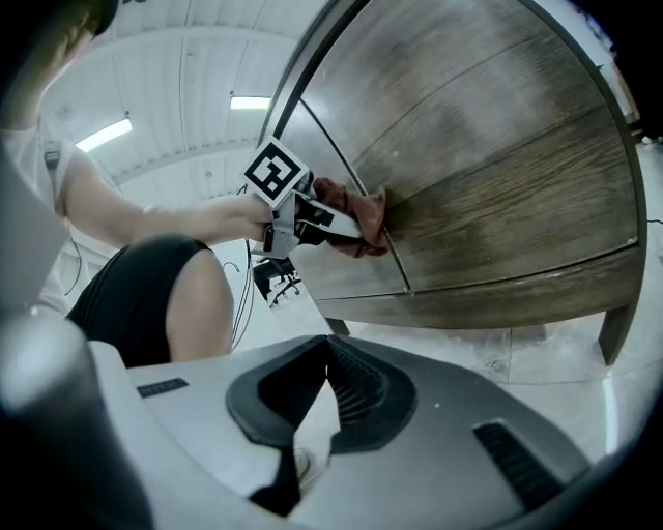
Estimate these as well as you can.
Query: At what distance from the camera does the spot at pixel (314, 210) appear? I need it in centimeters.
Result: 20.3 centimetres
Query: At what distance from the camera does the spot at pixel (297, 232) appear? I need it in centimeters.
Result: 22.9 centimetres
Query: Give me the range from the camera to the spot at pixel (198, 162). I need it in centimeters.
Result: 200.5 centimetres
Query: camera to the spot at pixel (384, 315) longer than camera to the spot at pixel (286, 183)?
Result: Yes
Query: Does the camera see the spot at pixel (445, 256) from a shorter distance than the spot at pixel (231, 162)?
Result: Yes
Query: Compute the norm of the vector from the spot at pixel (231, 162) to the spot at pixel (384, 315). I need it in centimeters.
Result: 381.0 centimetres
Query: Compute the norm of the vector from the spot at pixel (297, 232) to the spot at pixel (314, 210). I need it in centimeters.
Result: 4.5 centimetres
